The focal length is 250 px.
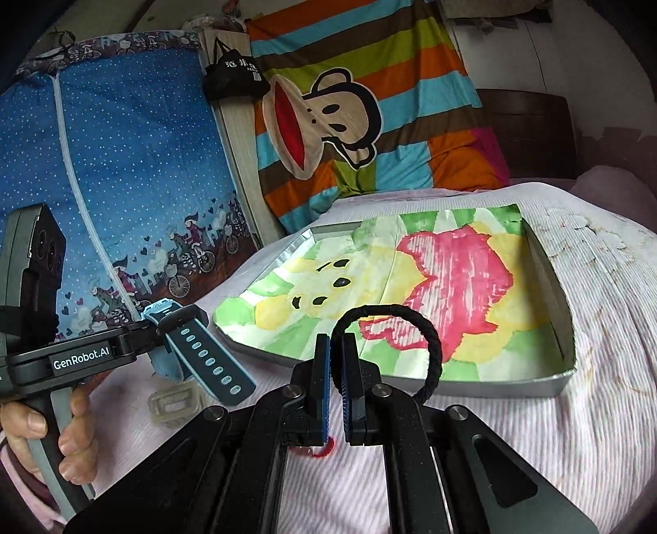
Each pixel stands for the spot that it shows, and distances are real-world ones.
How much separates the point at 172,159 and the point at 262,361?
3.222 feet

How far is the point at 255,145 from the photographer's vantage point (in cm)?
128.3

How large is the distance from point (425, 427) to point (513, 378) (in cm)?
14.0

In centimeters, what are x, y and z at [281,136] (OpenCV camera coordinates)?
(-27.0, -78.7, 124.0)

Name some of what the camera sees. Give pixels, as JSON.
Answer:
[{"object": "shallow grey cardboard box", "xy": [558, 383]}]

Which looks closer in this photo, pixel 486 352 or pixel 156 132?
pixel 486 352

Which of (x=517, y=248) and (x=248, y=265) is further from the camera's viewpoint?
(x=248, y=265)

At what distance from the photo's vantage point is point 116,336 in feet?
0.303

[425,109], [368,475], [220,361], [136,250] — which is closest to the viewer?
[220,361]

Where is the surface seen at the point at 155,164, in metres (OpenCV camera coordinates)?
(-0.683, -0.442, 0.738)

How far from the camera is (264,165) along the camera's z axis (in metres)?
1.318

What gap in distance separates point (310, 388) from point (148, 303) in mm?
939

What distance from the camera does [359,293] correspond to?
29.8 centimetres

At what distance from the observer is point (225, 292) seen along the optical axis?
14.02 inches

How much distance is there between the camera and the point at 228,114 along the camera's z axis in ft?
3.526

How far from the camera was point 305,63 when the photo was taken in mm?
1137

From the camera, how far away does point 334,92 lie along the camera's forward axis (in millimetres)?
1184

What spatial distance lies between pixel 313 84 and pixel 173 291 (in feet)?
4.443
